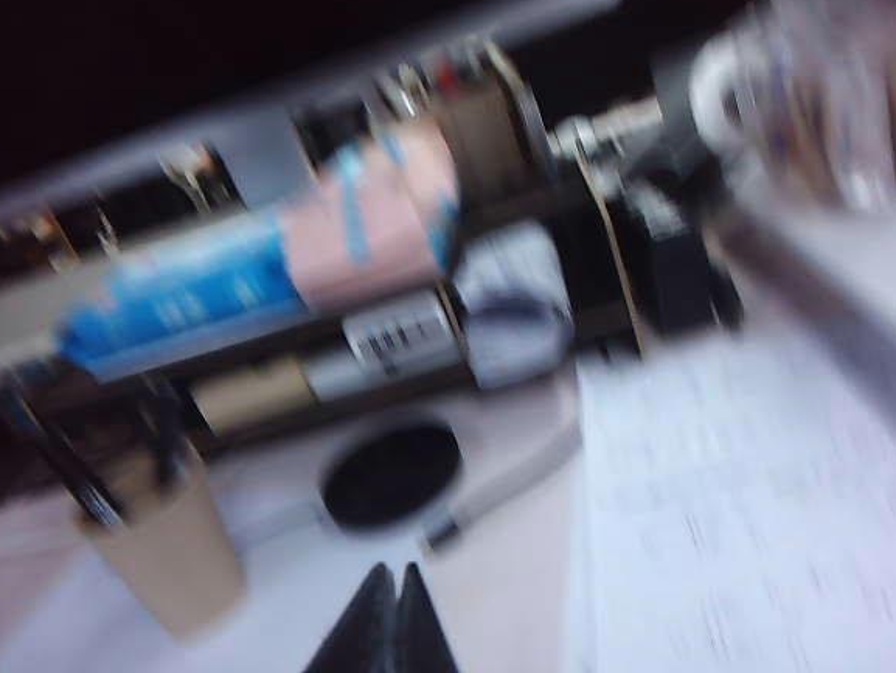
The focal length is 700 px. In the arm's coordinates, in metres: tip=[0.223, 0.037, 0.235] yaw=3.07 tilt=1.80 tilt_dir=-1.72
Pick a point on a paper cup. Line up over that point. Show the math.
Paper cup: pixel (163, 549)
Going straight down, the gripper lands: below the image
Gap right in the image: about -0.213 m
Gap up in the image: about 0.249 m
Image right, in the arm's axes = (cos(yaw), sin(yaw)) = (cos(3.07), sin(3.07)) = (-0.997, 0.072)
Image up, in the arm's axes = (-sin(yaw), cos(yaw)) = (-0.072, -0.997)
Move = gap right * image right + gap up * image up = -0.213 * (-0.997, 0.072) + 0.249 * (-0.072, -0.997) = (0.194, -0.264) m
Target = tip + move = (0.223, 0.037) + (0.194, -0.264) = (0.417, -0.227) m
Length of the move = sqrt(0.194^2 + (-0.264)^2) = 0.328 m
Lined up before moving (within 0.02 m)? 0.328 >= 0.02, so no
